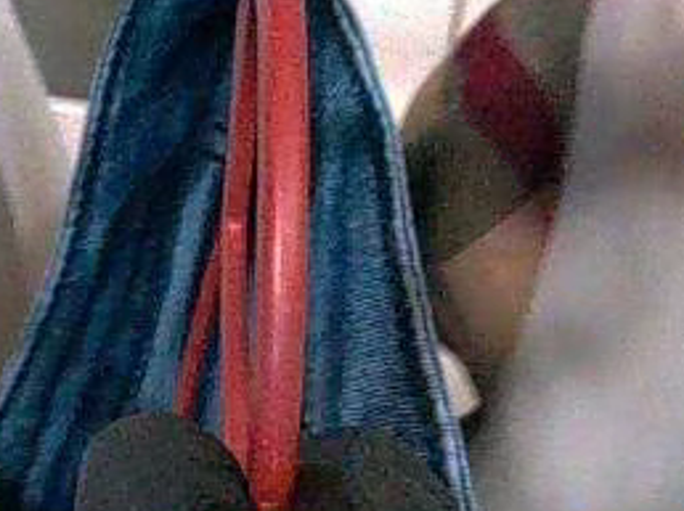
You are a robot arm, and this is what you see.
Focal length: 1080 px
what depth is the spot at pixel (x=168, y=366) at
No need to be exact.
23 centimetres or so.
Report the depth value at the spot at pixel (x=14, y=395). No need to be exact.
23 centimetres.
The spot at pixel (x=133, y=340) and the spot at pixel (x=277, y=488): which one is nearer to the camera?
The spot at pixel (x=277, y=488).
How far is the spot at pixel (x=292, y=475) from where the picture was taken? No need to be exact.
Somewhere near 8 centimetres.
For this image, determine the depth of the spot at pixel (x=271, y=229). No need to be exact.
Looks like 9 centimetres.
